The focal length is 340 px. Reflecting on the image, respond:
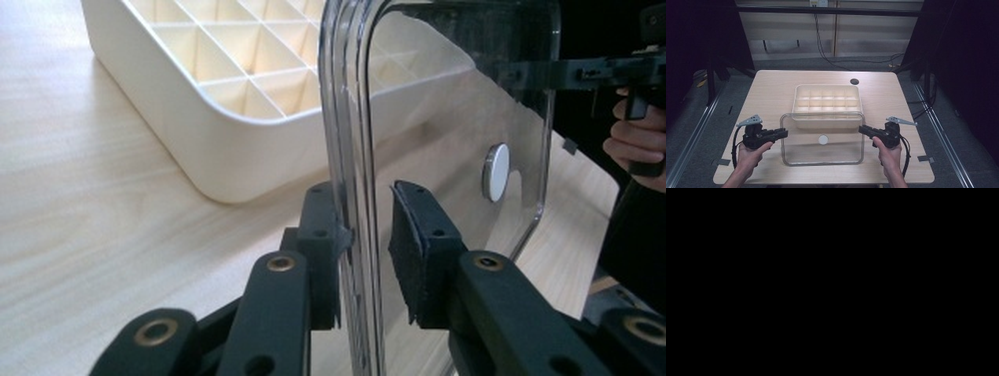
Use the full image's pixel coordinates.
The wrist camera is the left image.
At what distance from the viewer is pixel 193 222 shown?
0.657 feet

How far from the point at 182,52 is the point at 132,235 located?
0.470 feet

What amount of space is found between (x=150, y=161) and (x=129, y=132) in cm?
2.8

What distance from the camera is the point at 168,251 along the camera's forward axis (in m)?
0.184

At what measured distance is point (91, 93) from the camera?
23.1cm

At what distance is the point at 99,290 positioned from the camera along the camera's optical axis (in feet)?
0.527

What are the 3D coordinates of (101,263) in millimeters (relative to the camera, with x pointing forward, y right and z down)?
(168, -115, 38)

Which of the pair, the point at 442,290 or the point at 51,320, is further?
the point at 51,320

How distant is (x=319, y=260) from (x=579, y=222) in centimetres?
41.9

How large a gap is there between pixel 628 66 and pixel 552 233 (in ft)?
0.540

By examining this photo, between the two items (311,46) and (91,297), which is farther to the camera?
(311,46)

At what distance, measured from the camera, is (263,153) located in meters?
0.182

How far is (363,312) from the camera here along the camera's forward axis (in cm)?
9.3

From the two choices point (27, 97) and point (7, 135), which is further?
point (27, 97)

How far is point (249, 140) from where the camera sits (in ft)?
0.548

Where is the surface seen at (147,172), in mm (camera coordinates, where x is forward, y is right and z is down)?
(208, -114, -9)

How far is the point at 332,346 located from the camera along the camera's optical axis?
0.186m

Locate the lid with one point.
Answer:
[458,102]
